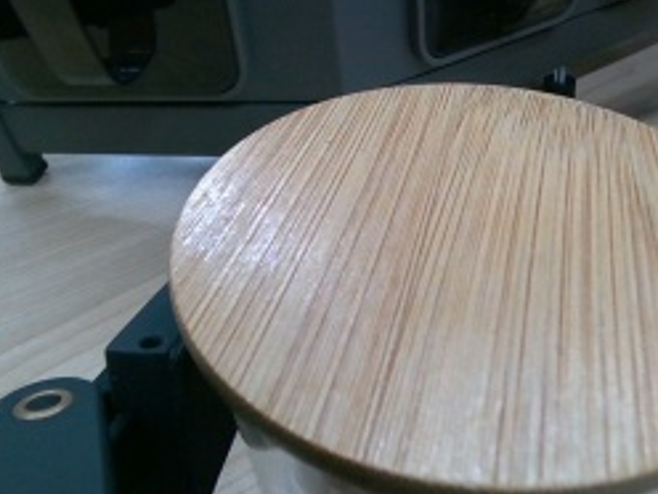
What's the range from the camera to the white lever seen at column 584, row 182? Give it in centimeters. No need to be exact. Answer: No white lever in view, so I can't say.
Which has the larger distance to the camera, the surface at column 197, row 330 or the surface at column 110, row 41? Answer: That's the surface at column 110, row 41.
Locate the lid with one point. Answer: column 486, row 288
